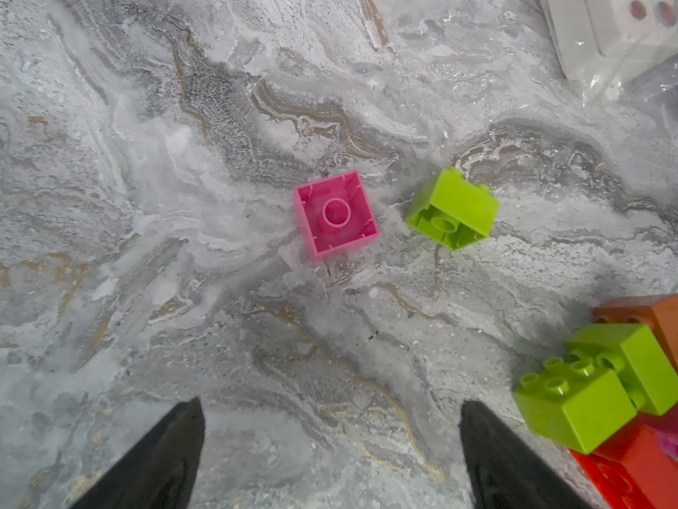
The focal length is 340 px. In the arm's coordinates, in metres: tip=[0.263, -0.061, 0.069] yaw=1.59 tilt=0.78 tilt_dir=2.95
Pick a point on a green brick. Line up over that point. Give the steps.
Green brick: at (624, 347)
Spot straight below the gripper: (305, 390)
Gap right in the picture: about 0.138 m
Gap up in the picture: about 0.016 m
Picture right, in the arm's axes = (cos(yaw), sin(yaw)) = (cos(1.59), sin(1.59)) = (-0.019, 1.000)
Picture up, in the arm's axes = (-sin(yaw), cos(yaw)) = (-1.000, -0.019)
Move = gap right * picture right + gap up * picture up = 0.138 * (-0.019, 1.000) + 0.016 * (-1.000, -0.019) = (-0.019, 0.138) m
New position = tip + move = (0.263, -0.061) + (-0.019, 0.138) = (0.244, 0.077) m
Length of the move = sqrt((-0.019)^2 + 0.138^2) = 0.139 m
Lined up to begin with (within 0.02 m)? 0.139 >= 0.02, so no
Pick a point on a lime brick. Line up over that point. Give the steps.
Lime brick: at (574, 403)
Spot straight below the gripper: (305, 390)
Gap right in the picture: about 0.108 m
Gap up in the picture: about -0.004 m
Picture right, in the arm's axes = (cos(yaw), sin(yaw)) = (cos(1.59), sin(1.59)) = (-0.019, 1.000)
Picture up, in the arm's axes = (-sin(yaw), cos(yaw)) = (-1.000, -0.019)
Move = gap right * picture right + gap up * picture up = 0.108 * (-0.019, 1.000) + (-0.004) * (-1.000, -0.019) = (0.002, 0.108) m
New position = tip + move = (0.263, -0.061) + (0.002, 0.108) = (0.265, 0.047) m
Length of the move = sqrt(0.002^2 + 0.108^2) = 0.108 m
Lined up to begin with (within 0.02 m)? 0.108 >= 0.02, so no
